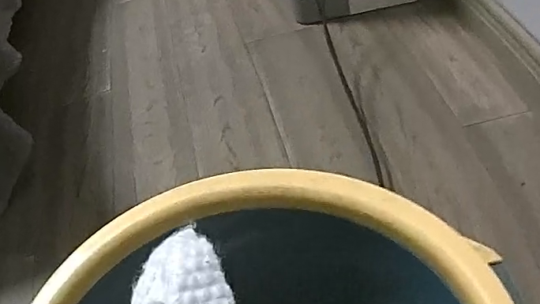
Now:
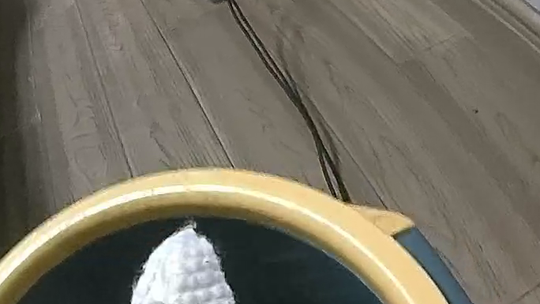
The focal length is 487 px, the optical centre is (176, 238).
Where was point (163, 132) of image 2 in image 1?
[234, 137]
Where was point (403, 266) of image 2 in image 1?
[492, 284]
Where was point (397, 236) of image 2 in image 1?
[490, 266]
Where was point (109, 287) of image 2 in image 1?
hidden
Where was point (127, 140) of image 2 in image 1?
[197, 137]
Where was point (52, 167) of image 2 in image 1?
[116, 142]
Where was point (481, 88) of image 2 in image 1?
[531, 165]
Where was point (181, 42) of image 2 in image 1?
[263, 53]
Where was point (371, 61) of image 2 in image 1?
[439, 117]
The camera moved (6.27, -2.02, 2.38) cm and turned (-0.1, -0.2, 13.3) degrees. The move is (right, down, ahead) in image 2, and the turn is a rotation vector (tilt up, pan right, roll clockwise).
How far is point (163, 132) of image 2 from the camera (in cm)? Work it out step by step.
Same point in image 1: (234, 137)
Lens distortion: small
Without the rotation = (234, 137) rotated by (0.1, 0.2, -13.3) degrees = (211, 125)
Shift in x = 211 - 163 = 48 px
Pixels from centre = 211 - 176 = 35 px
Depth = (focal length · move right - pixels from centre · move ahead) / shift = (487 · 6.27 - 35 · 2.38) / 48 = (3053.49 - 83.3) / 48 = 2970.19 / 48 = 61.9 cm
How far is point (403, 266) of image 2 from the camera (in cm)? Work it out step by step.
Same point in image 1: (492, 284)
Lens distortion: too large to triangulate
Estimated depth ≈ 15.4 cm
